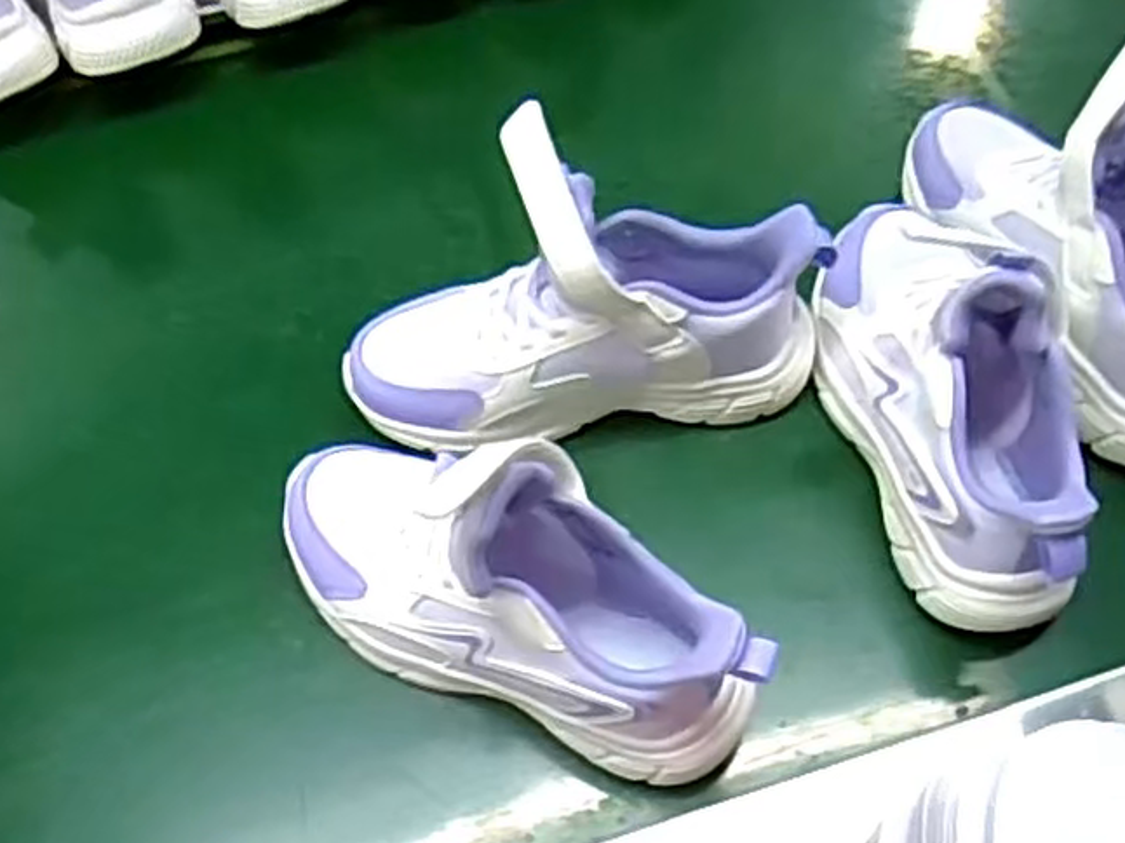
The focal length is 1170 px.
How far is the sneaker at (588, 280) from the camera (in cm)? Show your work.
Edges: (344, 353), (813, 353)
True span across the line of sight ≈ 22.5 cm
Apparent span = 813 - 344 = 469 px
Depth = focal length * true span / apparent span = 1170 * 22.5 / 469 = 56.1 cm
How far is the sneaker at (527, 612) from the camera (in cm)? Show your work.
Edges: (287, 477), (757, 688)
True span across the line of sight ≈ 22.4 cm
Apparent span = sqrt((757 - 287)^2 + (688 - 477)^2) = 515 px
Depth = focal length * true span / apparent span = 1170 * 22.4 / 515 = 50.9 cm
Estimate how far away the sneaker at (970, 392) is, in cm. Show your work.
Edges: (900, 203), (990, 633)
True span across the line of sight ≈ 20.8 cm
Apparent span = sqrt((990 - 900)^2 + (633 - 203)^2) = 439 px
Depth = focal length * true span / apparent span = 1170 * 20.8 / 439 = 55.4 cm
